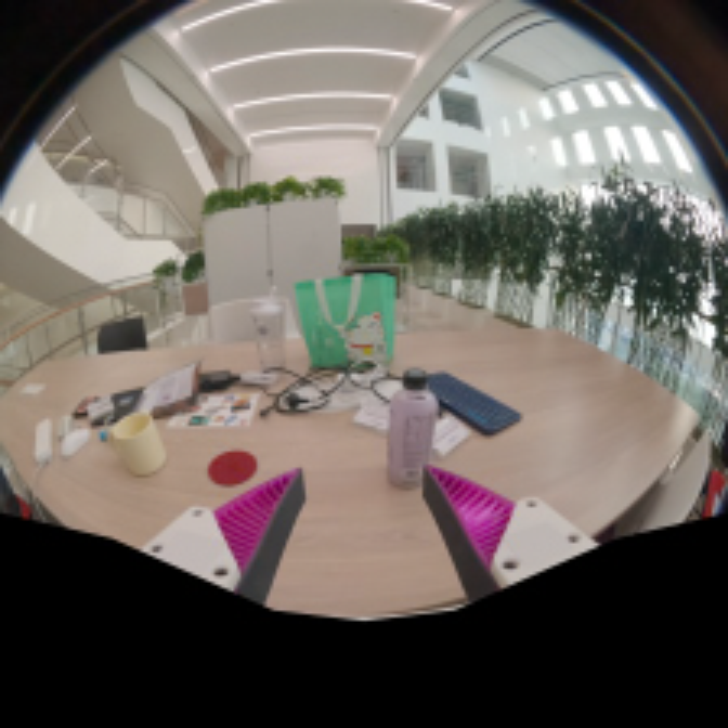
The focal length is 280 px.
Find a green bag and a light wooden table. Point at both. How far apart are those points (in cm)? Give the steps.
Green bag: at (339, 323), depth ≈ 76.2 cm
Light wooden table: at (554, 407), depth ≈ 56.3 cm
Offset in the image plane ≈ 56.3 cm
Depth offset = 76.2 - 56.3 = 19.9 cm
Distance = √(offset in the image plane² + depth offset²) = √(56.3² + 19.9²) = 59.7 cm
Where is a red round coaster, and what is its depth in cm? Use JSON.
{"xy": [232, 469], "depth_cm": 41.0}
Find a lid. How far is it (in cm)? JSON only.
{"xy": [414, 378], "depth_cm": 35.5}
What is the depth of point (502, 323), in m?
3.030
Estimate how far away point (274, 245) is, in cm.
276.2
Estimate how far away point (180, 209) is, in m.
4.342
